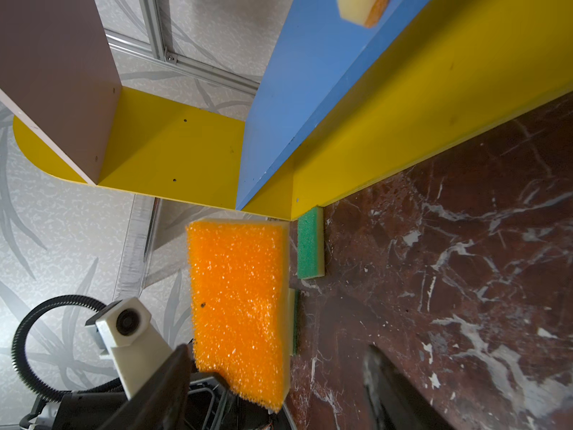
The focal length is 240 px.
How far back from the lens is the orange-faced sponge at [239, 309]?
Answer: 15.6 cm
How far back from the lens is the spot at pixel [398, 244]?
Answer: 28.4 cm
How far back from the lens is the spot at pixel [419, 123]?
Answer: 27.0 cm
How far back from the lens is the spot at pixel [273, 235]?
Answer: 14.3 cm
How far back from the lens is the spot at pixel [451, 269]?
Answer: 22.6 cm
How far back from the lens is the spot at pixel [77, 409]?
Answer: 21.6 cm
